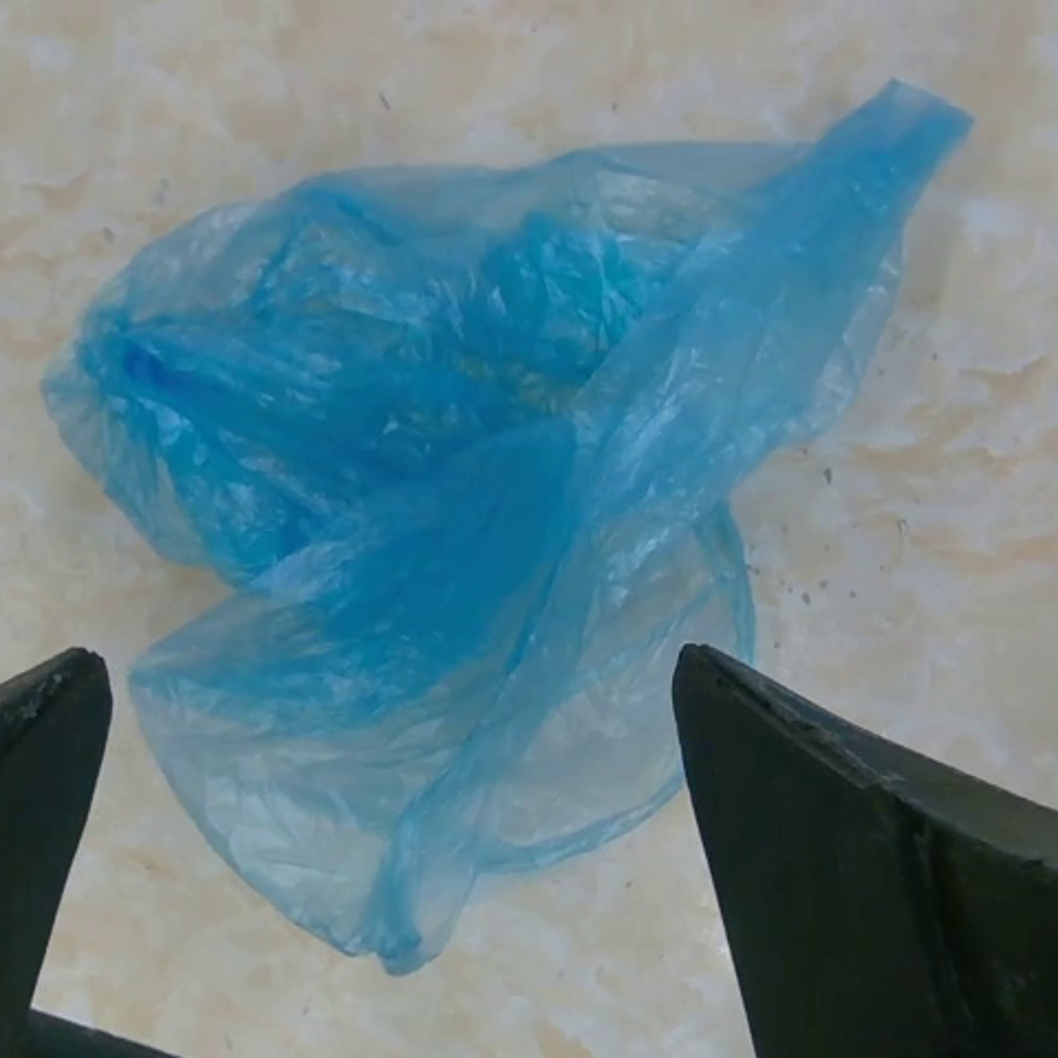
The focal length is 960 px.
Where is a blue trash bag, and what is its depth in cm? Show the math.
Position in the image: (424, 391)
Opposite edges: (481, 169), (663, 800)
Size in pixels = √((663 − 481)² + (800 − 169)²) = 657 px
Physical size ≈ 22.5 cm
Distance from the camera = focal length × physical size ÷ size in pixels = 960 × 22.5 ÷ 657 = 32.9 cm
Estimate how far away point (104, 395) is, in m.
0.296
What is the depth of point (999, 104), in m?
0.321
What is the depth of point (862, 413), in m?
0.323
